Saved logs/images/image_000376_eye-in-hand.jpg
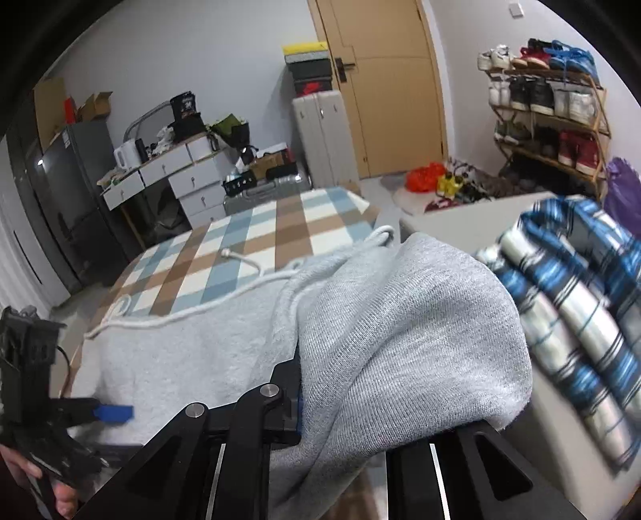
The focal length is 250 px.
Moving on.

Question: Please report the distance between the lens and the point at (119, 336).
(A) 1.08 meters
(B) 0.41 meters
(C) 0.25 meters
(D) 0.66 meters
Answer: (C)

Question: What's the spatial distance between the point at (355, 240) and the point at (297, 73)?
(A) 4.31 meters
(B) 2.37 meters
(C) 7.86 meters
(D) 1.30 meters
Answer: (D)

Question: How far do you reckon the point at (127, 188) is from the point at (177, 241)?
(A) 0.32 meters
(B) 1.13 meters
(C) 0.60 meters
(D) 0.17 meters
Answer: (B)

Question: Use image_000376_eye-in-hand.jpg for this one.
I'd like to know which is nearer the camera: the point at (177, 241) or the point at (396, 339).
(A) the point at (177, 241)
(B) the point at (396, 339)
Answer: (B)

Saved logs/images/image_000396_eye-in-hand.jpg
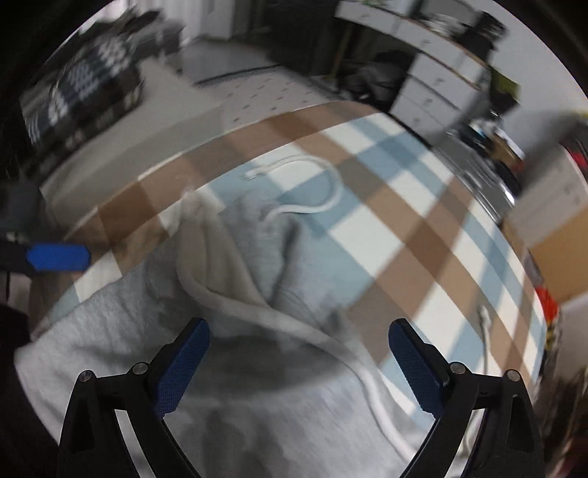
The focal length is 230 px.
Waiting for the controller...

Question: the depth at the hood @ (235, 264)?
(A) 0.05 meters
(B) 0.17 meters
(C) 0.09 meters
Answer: (B)

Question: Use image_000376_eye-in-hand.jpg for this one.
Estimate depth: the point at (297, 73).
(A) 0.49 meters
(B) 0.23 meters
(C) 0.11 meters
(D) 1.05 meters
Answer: (D)

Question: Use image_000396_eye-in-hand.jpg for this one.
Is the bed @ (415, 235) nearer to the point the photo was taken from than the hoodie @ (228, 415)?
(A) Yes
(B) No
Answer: (B)

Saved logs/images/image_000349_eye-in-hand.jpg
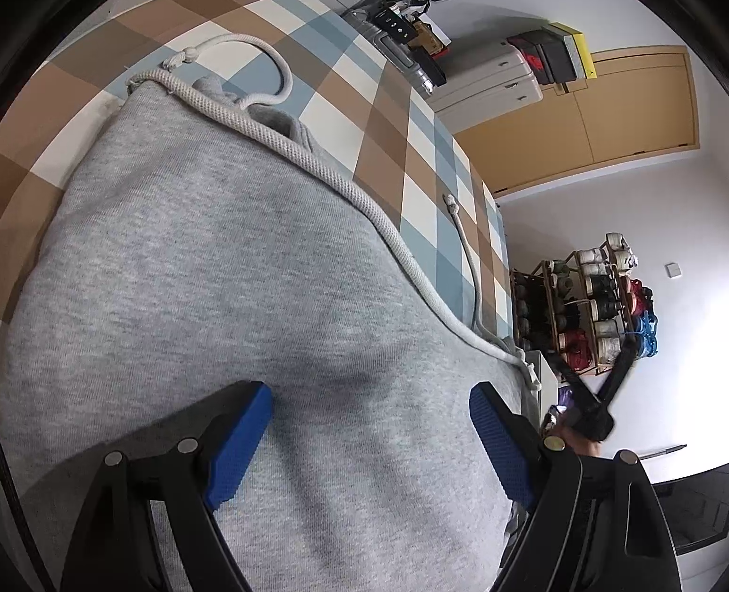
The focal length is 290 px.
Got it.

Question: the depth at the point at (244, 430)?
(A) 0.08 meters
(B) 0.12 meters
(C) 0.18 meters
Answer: (A)

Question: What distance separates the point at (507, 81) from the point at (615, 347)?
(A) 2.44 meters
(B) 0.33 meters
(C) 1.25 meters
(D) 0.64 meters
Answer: (C)

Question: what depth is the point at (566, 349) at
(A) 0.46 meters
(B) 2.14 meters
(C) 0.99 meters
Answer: (C)

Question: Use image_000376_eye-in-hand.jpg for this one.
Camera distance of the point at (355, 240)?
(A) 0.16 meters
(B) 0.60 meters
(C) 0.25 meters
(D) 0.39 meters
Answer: (D)

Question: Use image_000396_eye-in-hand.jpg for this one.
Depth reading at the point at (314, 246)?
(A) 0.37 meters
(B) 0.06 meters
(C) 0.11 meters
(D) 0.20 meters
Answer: (D)

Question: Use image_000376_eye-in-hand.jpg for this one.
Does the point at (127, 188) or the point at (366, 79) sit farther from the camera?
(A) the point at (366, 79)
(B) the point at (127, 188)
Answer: (A)

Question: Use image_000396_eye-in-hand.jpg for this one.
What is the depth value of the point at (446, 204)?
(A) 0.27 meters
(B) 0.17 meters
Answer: (A)

